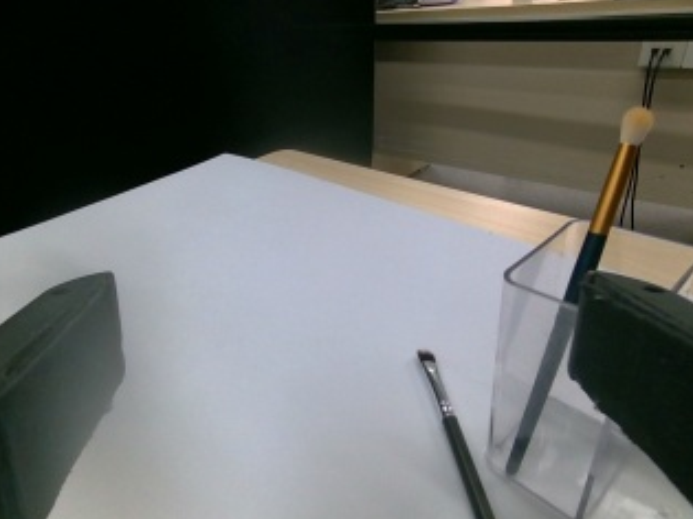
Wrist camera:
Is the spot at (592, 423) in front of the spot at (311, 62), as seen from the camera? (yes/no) Yes.
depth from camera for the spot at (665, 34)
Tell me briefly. Estimated at 86.9 centimeters.
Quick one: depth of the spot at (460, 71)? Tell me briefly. Estimated at 151.7 centimeters.
